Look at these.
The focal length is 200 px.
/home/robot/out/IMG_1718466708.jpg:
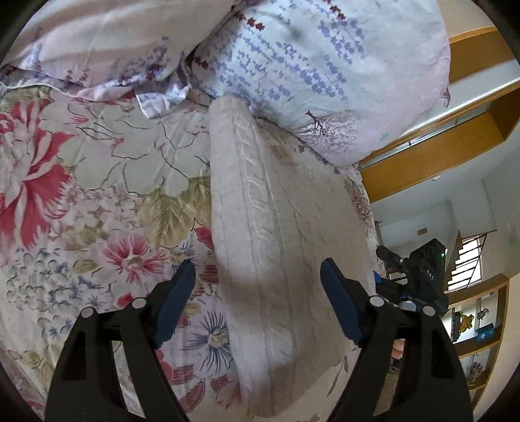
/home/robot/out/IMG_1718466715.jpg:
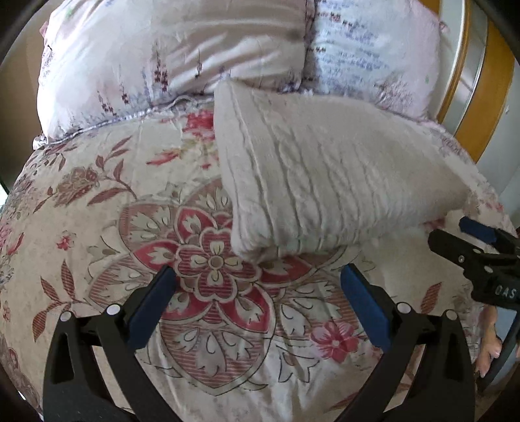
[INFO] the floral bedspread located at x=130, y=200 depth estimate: 15 centimetres
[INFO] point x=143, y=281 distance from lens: 11 centimetres
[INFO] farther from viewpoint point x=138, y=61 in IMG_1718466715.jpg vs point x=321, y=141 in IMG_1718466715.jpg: point x=138, y=61 in IMG_1718466715.jpg
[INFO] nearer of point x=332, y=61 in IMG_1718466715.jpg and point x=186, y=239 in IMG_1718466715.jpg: point x=186, y=239 in IMG_1718466715.jpg
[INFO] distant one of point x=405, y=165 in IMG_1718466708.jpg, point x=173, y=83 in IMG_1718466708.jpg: point x=405, y=165 in IMG_1718466708.jpg
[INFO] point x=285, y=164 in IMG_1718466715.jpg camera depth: 11 centimetres
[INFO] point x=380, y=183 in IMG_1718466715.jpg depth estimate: 11 centimetres
